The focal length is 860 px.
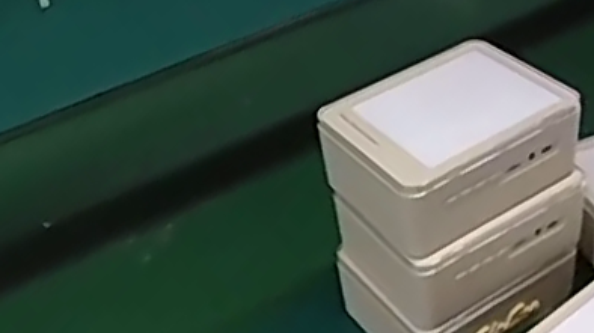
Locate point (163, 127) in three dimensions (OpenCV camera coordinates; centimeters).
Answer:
(-14.2, -4.3, 92.8)

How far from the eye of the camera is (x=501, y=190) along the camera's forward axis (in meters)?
0.525

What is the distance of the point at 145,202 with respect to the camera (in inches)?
37.33

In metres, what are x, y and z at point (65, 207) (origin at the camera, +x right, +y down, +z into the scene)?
(-0.243, 0.041, 0.928)

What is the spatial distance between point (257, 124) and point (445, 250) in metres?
0.459

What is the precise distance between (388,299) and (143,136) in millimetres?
441

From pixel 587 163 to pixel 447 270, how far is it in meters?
0.201

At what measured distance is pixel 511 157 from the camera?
20.51 inches

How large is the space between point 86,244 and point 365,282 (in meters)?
0.438

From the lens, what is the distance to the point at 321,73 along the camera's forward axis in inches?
40.68

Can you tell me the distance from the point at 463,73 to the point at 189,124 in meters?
0.415

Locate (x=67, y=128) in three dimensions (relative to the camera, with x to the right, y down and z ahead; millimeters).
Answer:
(-242, -41, 921)

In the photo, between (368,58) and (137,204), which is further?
(368,58)

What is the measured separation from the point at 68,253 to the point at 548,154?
0.564m

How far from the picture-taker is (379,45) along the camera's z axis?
1.056m

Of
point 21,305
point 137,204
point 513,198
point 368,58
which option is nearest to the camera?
point 513,198

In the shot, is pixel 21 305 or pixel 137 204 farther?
pixel 137 204

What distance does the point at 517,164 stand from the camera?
20.61 inches

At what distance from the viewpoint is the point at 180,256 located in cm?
75.1

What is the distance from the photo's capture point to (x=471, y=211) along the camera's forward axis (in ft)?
1.697

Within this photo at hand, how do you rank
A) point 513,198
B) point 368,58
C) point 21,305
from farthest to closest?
point 368,58
point 21,305
point 513,198

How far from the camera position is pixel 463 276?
52.9 centimetres
